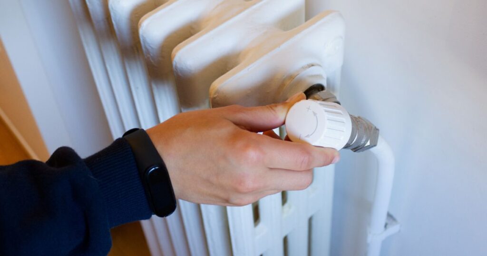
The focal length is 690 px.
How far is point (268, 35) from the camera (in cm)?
65.6
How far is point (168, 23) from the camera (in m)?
0.694
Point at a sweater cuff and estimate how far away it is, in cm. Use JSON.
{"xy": [119, 183], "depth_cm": 59.3}
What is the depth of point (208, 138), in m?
0.574
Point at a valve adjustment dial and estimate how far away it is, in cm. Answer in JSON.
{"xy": [319, 123], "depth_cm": 54.1}
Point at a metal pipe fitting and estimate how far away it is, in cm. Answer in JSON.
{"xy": [359, 123], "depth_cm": 58.8}
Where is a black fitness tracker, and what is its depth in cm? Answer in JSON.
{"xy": [152, 172], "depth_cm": 58.9}
